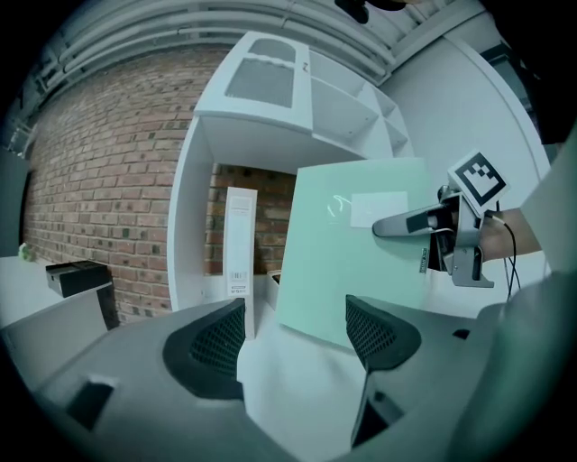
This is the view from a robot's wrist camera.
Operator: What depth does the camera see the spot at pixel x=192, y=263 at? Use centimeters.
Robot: 31.1 centimetres
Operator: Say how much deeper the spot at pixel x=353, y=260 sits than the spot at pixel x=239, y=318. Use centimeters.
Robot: 11.7 centimetres
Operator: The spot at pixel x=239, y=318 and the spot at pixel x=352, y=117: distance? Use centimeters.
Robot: 82.8 centimetres
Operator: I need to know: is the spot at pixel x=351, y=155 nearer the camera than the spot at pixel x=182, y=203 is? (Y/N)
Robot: N
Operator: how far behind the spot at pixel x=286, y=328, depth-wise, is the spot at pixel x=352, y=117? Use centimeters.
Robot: 22.9 centimetres
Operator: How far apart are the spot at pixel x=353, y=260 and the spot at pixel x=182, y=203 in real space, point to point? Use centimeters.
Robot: 34.7 centimetres
